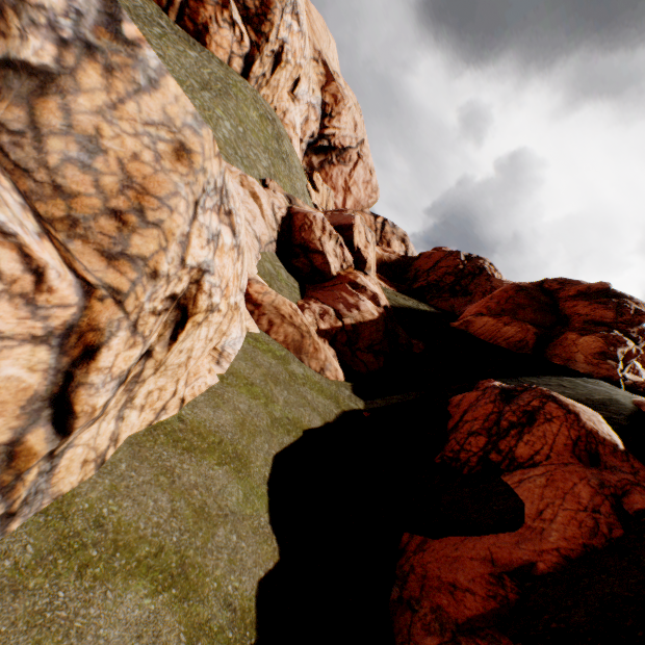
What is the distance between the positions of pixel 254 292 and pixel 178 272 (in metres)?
9.62

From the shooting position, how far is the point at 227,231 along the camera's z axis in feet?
25.3

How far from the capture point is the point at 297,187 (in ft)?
135

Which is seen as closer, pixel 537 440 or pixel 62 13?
pixel 62 13

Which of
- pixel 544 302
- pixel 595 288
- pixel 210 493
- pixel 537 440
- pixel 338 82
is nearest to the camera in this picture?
pixel 210 493

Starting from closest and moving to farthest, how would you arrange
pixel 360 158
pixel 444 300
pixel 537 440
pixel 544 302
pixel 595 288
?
pixel 537 440 → pixel 595 288 → pixel 544 302 → pixel 444 300 → pixel 360 158

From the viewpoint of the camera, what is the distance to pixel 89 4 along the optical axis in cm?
493

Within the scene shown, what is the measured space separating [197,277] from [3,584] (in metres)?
5.67

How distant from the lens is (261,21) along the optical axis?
3784 centimetres

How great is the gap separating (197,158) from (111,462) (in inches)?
258

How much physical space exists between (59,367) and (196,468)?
4.65m

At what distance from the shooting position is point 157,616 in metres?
5.88

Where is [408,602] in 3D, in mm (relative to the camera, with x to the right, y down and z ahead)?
(2199, 7208, 8633)

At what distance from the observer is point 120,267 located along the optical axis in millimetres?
5183

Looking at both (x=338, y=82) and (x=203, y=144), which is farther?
(x=338, y=82)

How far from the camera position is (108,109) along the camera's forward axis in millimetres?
5191

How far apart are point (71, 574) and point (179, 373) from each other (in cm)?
411

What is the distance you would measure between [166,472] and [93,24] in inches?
335

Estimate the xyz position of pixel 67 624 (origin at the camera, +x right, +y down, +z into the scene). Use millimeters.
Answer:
(-3905, 4608, 5099)

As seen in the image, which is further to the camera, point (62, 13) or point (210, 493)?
point (210, 493)

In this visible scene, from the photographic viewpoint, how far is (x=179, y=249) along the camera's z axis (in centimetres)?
615

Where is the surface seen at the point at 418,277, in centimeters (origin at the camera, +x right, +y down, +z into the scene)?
(1395, -664, 4848)

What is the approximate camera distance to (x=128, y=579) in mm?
5964
